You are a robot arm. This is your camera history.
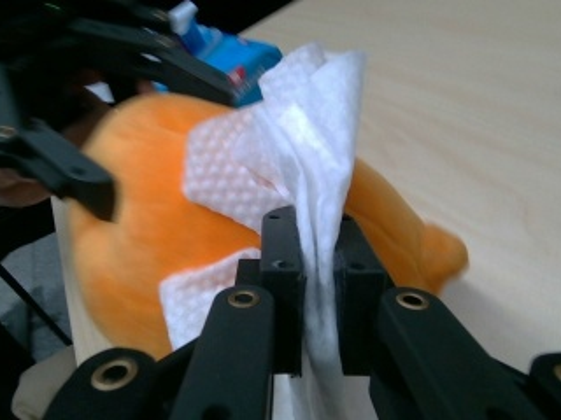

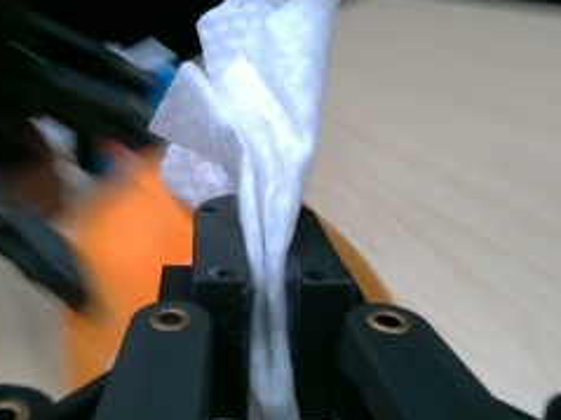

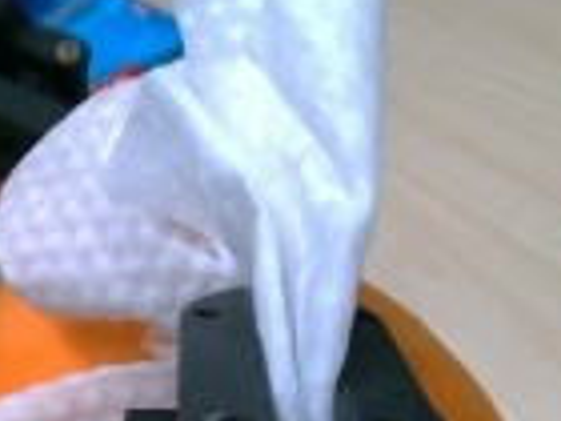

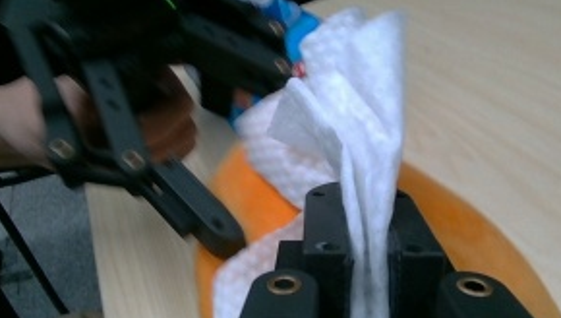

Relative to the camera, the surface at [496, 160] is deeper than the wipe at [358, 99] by 18 cm.
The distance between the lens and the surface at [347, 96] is 11 cm.
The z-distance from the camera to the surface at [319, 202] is 9 cm.
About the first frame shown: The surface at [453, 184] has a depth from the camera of 23 cm.
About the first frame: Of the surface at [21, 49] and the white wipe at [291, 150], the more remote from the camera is the surface at [21, 49].
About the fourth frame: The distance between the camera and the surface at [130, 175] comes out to 14 cm.
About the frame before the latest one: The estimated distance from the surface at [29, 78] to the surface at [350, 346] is 13 cm.
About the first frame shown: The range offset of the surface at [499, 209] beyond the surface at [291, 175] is 11 cm.
